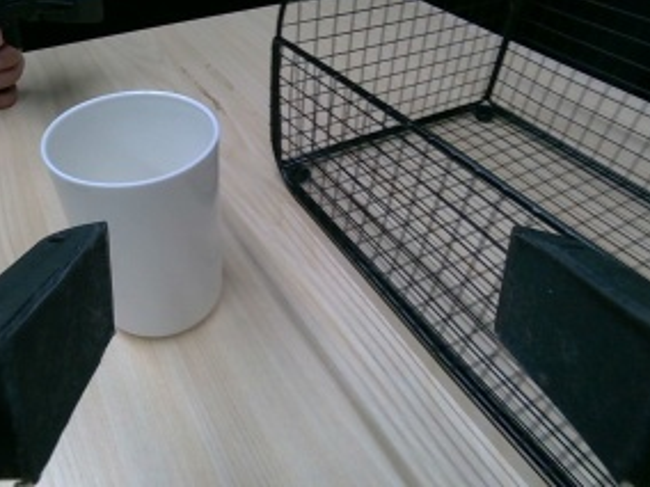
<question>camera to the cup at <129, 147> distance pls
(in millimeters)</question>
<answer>247 millimeters</answer>
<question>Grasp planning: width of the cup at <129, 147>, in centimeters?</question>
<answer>6.2 centimeters</answer>
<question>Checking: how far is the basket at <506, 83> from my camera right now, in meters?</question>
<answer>0.417 meters</answer>
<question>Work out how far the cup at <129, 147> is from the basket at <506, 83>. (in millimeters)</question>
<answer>332 millimeters</answer>
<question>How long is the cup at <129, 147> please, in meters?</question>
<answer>0.115 meters</answer>
